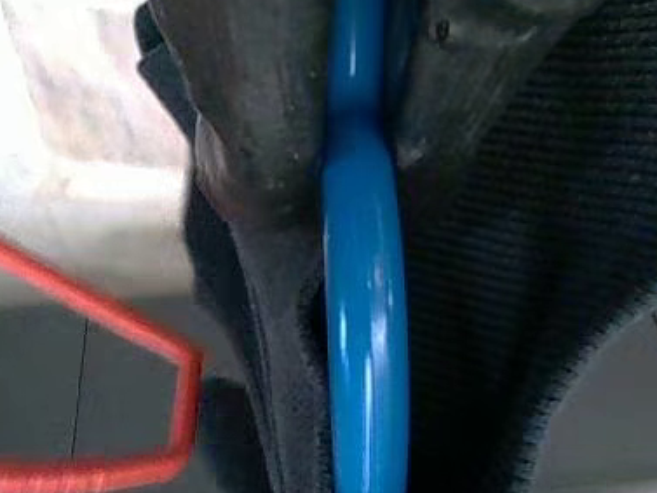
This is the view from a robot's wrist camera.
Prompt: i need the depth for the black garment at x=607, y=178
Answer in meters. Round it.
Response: Depth: 0.09 m.

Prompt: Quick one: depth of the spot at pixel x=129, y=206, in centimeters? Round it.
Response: It's roughly 114 cm from the lens.

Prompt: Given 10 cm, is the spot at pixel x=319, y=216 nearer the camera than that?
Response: Yes.

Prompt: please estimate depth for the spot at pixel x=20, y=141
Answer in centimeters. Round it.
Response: Estimated at 102 cm.

